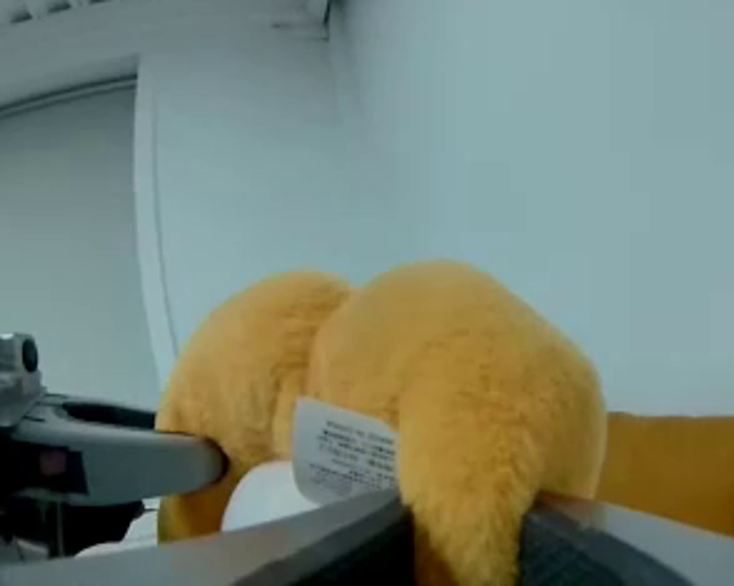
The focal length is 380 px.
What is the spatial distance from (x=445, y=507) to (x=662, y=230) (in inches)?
18.07

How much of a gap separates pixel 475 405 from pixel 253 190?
1814 millimetres

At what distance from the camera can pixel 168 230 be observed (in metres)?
1.68

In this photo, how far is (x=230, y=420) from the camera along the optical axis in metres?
0.16

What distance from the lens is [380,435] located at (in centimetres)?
10.8

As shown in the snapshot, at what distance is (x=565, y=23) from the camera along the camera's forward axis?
45.9cm

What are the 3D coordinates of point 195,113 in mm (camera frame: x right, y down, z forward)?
(-842, -845, 1739)

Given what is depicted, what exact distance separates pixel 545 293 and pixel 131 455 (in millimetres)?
625

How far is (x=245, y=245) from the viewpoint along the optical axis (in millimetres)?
1717

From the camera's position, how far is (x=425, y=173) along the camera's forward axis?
41.56 inches

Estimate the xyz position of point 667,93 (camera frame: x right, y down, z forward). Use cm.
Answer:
(33.7, -24.5, 32.6)

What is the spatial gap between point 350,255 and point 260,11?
139.9cm

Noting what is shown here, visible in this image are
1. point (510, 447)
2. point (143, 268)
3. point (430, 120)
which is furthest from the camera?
point (143, 268)

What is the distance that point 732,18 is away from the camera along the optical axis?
224 millimetres

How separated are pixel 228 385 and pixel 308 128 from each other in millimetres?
1864

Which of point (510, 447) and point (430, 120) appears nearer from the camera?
point (510, 447)

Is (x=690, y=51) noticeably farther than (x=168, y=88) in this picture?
No

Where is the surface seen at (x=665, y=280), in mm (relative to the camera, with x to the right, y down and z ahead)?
(360, -19, 371)

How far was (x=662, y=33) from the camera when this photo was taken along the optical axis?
31.1 centimetres

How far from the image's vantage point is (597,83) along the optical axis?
42.7 centimetres

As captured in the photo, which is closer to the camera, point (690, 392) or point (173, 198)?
point (690, 392)

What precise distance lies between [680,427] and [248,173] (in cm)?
183.4

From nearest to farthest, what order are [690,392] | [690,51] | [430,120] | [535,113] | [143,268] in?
[690,51]
[690,392]
[535,113]
[430,120]
[143,268]
